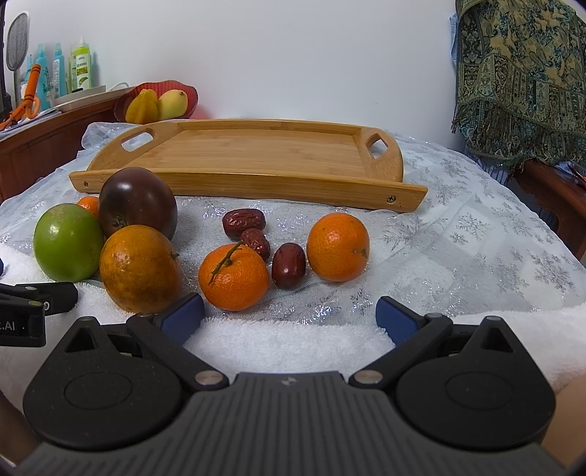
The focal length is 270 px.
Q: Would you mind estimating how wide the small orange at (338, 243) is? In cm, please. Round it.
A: approximately 4 cm
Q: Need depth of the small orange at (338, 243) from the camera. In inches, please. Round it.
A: approximately 6 in
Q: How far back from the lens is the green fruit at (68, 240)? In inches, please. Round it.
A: approximately 5 in
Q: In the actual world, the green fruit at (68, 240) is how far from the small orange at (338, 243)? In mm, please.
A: approximately 171 mm
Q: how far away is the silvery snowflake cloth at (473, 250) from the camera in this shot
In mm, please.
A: approximately 194 mm
